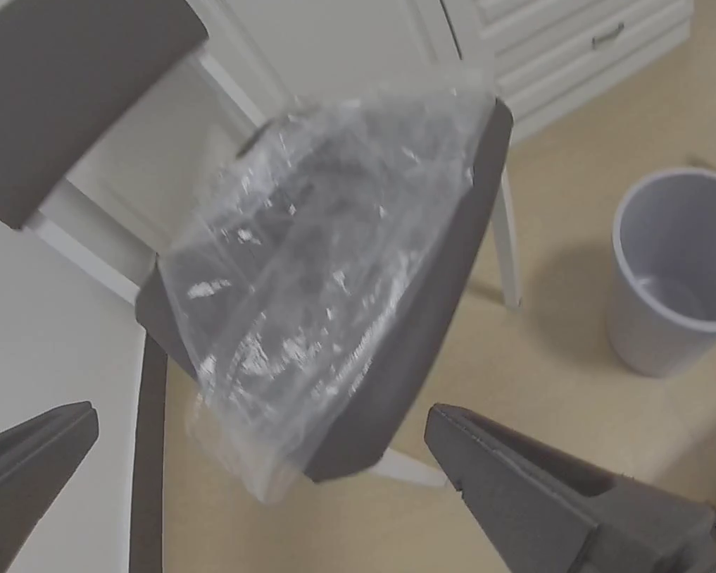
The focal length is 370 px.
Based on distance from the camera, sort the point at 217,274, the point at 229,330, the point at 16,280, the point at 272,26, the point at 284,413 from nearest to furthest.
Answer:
the point at 284,413
the point at 229,330
the point at 217,274
the point at 272,26
the point at 16,280

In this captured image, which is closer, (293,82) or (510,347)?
(293,82)

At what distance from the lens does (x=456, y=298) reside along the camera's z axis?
0.902ft

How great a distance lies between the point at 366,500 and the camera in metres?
0.61

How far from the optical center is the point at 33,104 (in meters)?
0.26

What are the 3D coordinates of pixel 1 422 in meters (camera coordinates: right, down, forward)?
(-0.606, 0.279, 0.440)

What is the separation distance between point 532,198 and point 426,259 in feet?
2.09

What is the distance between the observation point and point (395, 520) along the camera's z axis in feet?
1.89

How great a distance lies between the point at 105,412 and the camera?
0.69m

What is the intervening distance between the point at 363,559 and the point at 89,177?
0.87 metres

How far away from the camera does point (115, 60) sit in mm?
319

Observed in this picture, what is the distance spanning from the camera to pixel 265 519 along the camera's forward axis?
641 millimetres

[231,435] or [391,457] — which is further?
[391,457]

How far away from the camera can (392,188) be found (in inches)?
10.91

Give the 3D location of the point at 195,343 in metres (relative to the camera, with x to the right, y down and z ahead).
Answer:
(-0.116, 0.045, 0.250)

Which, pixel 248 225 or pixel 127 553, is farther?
pixel 127 553

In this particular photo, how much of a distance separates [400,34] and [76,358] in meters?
0.95

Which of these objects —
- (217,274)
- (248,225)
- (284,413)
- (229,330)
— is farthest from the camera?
(248,225)

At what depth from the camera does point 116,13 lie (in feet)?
0.99

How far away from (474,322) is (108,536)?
2.735 feet

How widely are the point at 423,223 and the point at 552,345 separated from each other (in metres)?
0.49

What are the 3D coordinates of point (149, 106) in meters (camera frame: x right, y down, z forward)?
(-0.357, -0.316, 0.519)

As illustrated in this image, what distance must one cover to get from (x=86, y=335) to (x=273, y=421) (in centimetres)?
76.8
